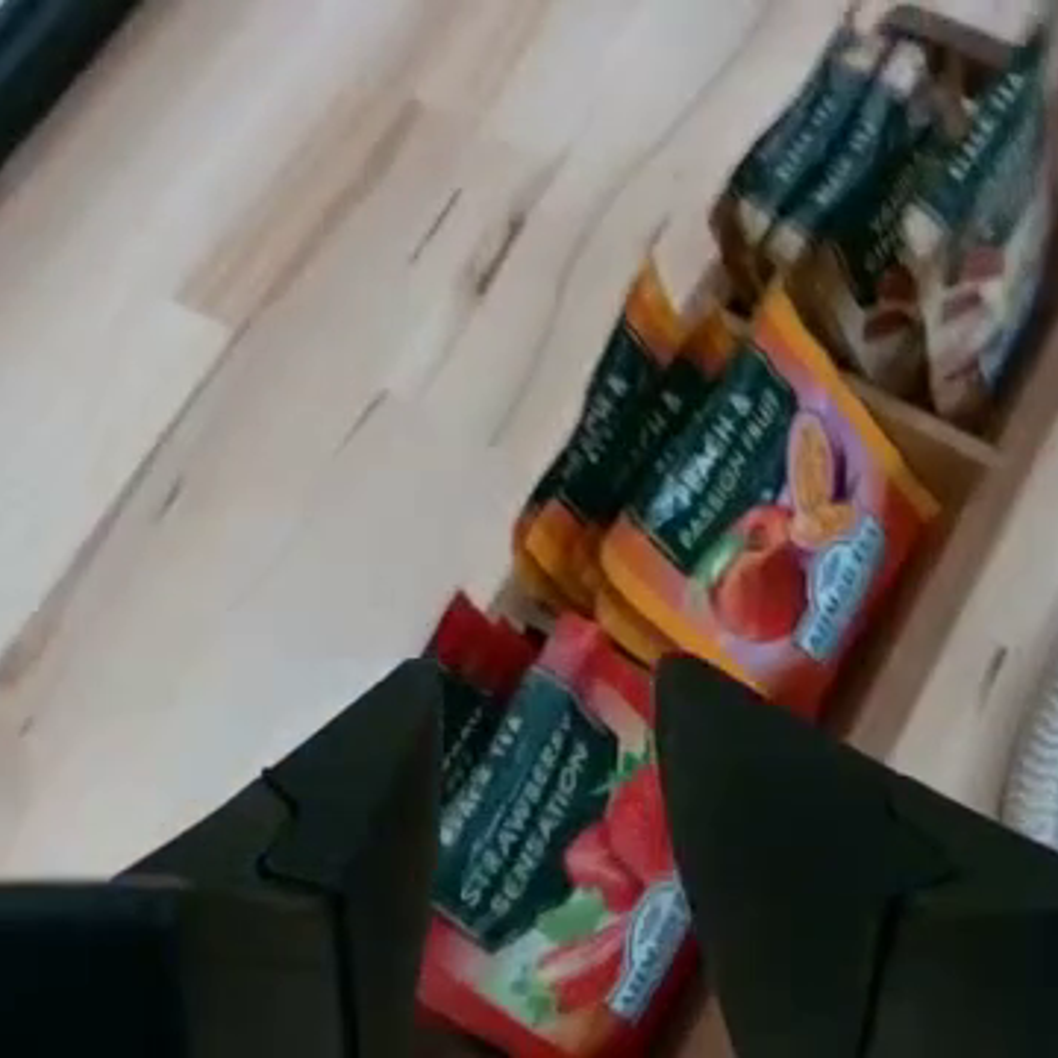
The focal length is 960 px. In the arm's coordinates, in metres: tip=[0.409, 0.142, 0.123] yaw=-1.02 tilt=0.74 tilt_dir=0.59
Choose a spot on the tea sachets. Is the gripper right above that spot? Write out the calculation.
Tea sachets: at (756, 530)
Where the gripper would land: (540, 775)
Gap right in the picture ≈ 0.043 m
Gap up in the picture ≈ 0.047 m
Picture right, in the arm's axes = (cos(yaw), sin(yaw)) = (cos(-1.02), sin(-1.02)) = (0.523, -0.852)
Picture up, in the arm's axes = (-sin(yaw), cos(yaw)) = (0.852, 0.523)
Move = gap right × picture right + gap up × picture up = 0.043 × (0.523, -0.852) + 0.047 × (0.852, 0.523) = (0.063, -0.012) m
Target = tip + move = (0.409, 0.142) + (0.063, -0.012) = (0.472, 0.130) m
Distance to move = √(0.063² + (-0.012)²) = 0.064 m
Lined up (within 0.02 m)? 0.064 ≥ 0.02, so no
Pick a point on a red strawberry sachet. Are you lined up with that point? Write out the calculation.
Red strawberry sachet: at (533, 880)
Where the gripper would land: (540, 775)
Gap right in the picture ≈ -0.001 m
Gap up in the picture ≈ -0.017 m
Picture right, in the arm's axes = (cos(yaw), sin(yaw)) = (cos(-1.02), sin(-1.02)) = (0.523, -0.852)
Picture up, in the arm's axes = (-sin(yaw), cos(yaw)) = (0.852, 0.523)
Move = gap right × picture right + gap up × picture up = -0.001 × (0.523, -0.852) + (-0.017) × (0.852, 0.523) = (-0.015, -0.008) m
Target = tip + move = (0.409, 0.142) + (-0.015, -0.008) = (0.394, 0.134) m
Distance to move = √((-0.015)² + (-0.008)²) = 0.017 m
Lined up (within 0.02 m)? 0.017 < 0.02, so yes
